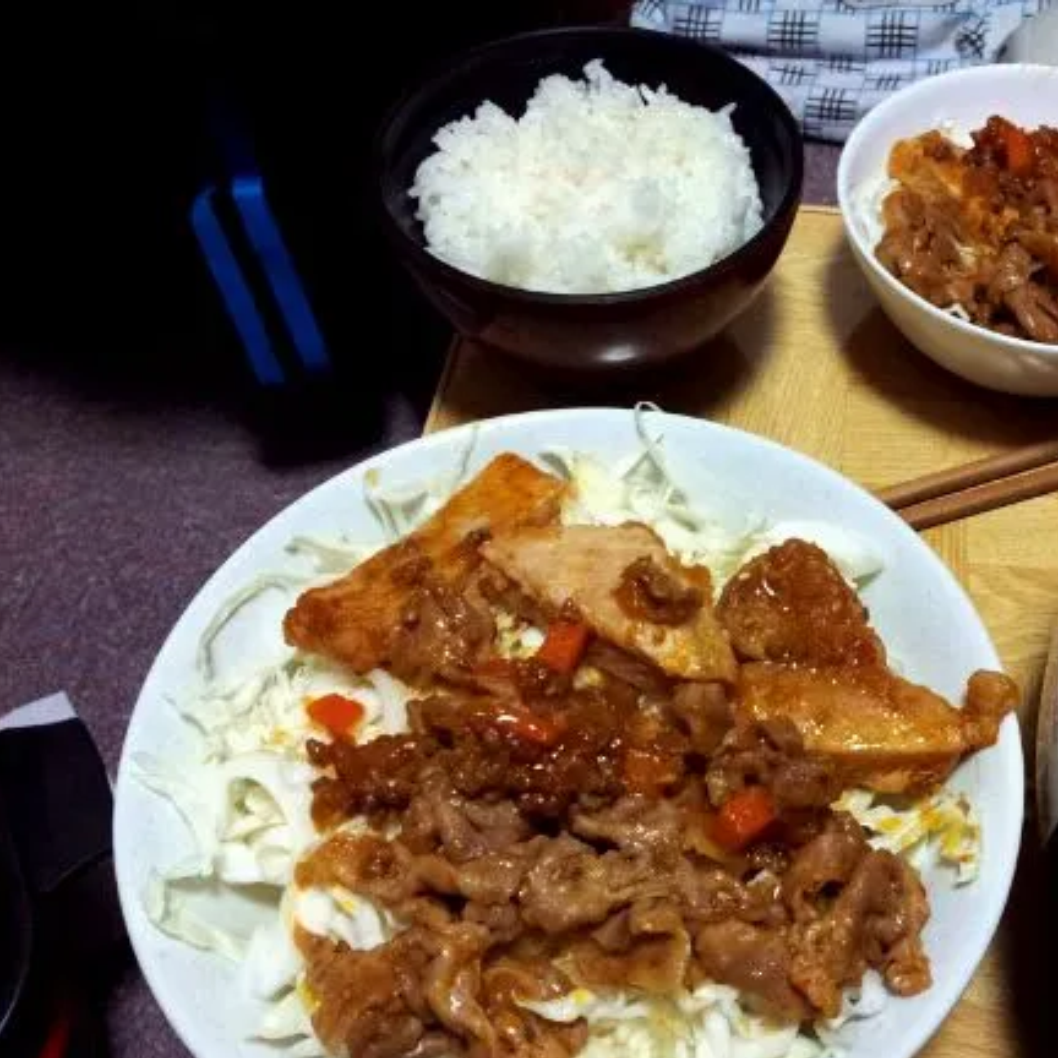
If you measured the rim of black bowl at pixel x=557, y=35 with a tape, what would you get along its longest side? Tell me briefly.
12.1 centimeters, roughly.
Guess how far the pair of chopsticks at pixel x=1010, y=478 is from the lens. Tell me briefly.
Around 57.8 centimeters.
